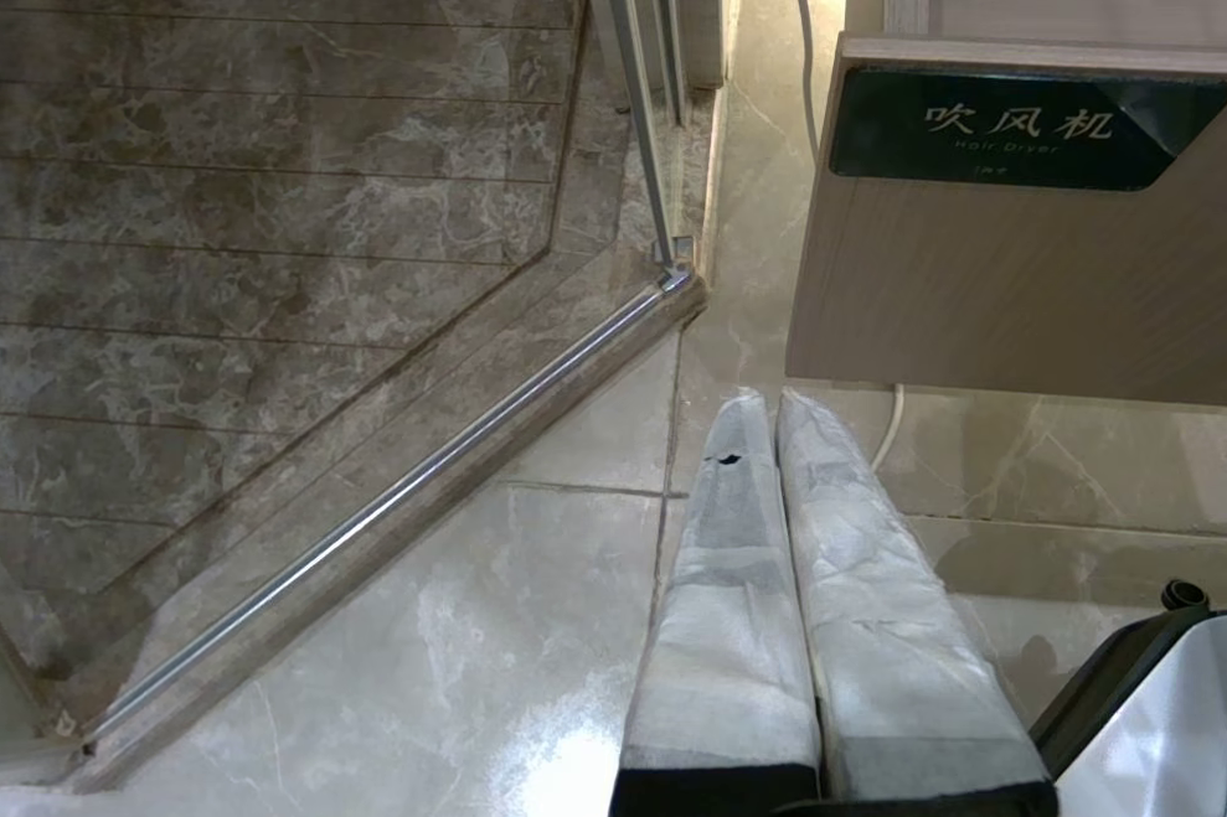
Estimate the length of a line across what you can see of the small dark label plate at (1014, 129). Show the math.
Physical span: about 9.9 cm
Opposite edges: (835, 123), (1196, 136)
Span in pixels = sqrt((1196 - 835)^2 + (136 - 123)^2) = 361 px
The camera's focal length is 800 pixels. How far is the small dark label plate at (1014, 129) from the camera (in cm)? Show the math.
Depth = focal length * physical span / span in pixels = 800 * 9.9 / 361 = 21.9 cm
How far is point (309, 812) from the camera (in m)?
0.589
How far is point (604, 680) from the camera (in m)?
0.606
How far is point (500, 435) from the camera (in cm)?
62.4
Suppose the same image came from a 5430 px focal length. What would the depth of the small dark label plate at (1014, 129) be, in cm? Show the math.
Depth = focal length * physical span / span in pixels = 5430 * 9.9 / 361 = 148.9 cm
